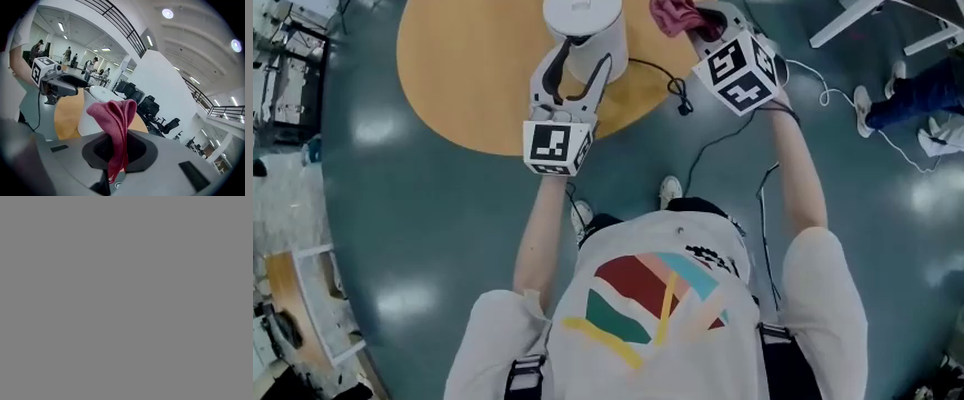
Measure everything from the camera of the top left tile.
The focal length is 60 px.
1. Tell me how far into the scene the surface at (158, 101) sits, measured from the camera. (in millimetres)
The camera is 2487 mm from the surface at (158, 101).
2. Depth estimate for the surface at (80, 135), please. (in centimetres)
The surface at (80, 135) sits about 26.8 cm away.
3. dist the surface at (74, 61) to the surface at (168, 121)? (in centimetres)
About 865.5 cm apart.
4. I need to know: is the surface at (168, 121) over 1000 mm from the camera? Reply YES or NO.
YES.
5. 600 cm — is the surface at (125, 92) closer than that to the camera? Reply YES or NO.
YES.
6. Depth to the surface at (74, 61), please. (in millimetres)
4136 mm.
